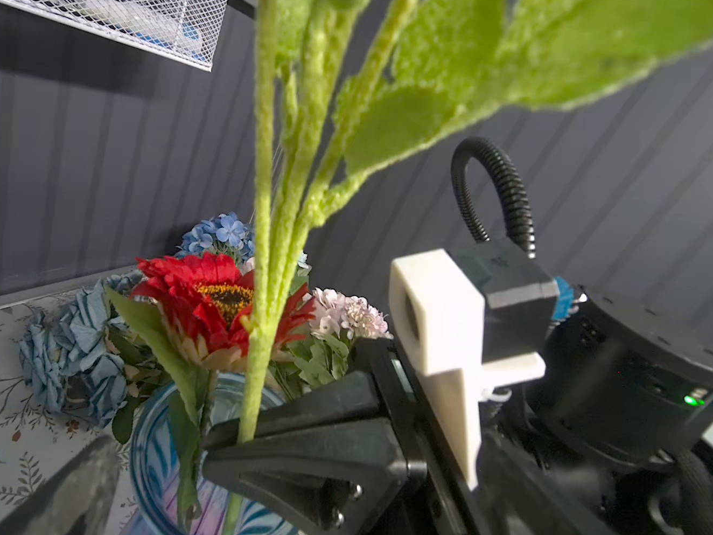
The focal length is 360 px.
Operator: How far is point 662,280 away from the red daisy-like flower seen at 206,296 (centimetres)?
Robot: Around 70.9 cm.
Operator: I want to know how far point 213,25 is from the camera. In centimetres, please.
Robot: Around 36.6 cm.
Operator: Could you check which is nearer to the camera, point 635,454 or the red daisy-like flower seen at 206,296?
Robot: The red daisy-like flower seen at 206,296.
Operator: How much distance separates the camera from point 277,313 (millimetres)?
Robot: Around 107 mm.
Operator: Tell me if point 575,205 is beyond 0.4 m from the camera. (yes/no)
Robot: Yes.
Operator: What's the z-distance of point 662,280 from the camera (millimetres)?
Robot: Around 634 mm.
